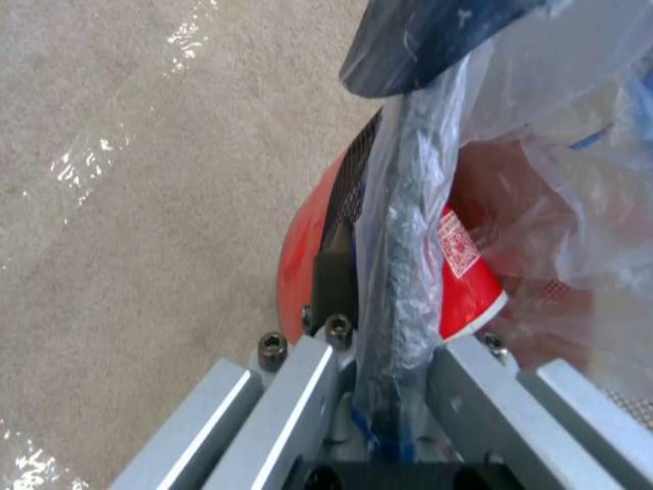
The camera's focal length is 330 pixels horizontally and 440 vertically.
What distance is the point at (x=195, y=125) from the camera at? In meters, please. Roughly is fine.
0.40
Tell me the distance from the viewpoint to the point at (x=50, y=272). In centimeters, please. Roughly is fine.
32
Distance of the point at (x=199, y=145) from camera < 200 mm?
No.
